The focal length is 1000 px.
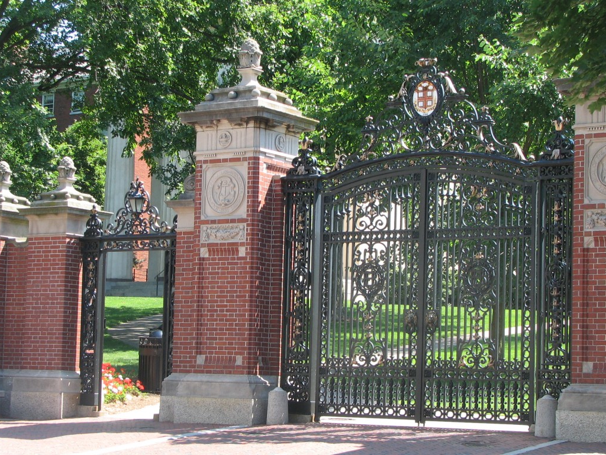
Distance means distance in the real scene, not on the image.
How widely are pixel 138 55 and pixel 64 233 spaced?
882 cm

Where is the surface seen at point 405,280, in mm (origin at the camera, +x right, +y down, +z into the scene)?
(1159, 602, 11361)

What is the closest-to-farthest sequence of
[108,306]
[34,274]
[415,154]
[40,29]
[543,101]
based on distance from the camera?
[415,154] < [34,274] < [543,101] < [40,29] < [108,306]

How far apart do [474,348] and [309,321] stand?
6.69 ft

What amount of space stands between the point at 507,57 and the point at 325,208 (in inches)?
178

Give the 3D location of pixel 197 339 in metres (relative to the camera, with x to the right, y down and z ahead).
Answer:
(-1.27, 1.34, 11.99)

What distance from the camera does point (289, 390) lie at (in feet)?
38.8

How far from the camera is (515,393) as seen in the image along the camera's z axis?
34.9ft

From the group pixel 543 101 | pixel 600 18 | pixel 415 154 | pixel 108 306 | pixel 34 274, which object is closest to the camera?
pixel 600 18

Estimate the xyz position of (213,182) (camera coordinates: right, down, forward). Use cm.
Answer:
(-108, -55, 1211)

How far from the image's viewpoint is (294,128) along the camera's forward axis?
1237 centimetres

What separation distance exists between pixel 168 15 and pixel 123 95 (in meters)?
1.94

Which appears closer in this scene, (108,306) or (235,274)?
(235,274)

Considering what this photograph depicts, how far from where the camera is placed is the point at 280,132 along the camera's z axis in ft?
40.2

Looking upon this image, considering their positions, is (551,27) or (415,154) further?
(415,154)

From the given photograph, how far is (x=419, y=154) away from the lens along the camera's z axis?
447 inches

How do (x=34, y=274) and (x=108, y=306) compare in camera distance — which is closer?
(x=34, y=274)

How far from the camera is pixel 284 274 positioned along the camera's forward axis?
12099 millimetres

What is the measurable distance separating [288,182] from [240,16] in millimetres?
10499

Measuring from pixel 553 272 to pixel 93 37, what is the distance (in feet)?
39.2

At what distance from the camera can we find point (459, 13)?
19.3m

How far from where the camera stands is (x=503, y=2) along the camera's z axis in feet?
60.7

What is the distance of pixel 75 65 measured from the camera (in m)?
21.9
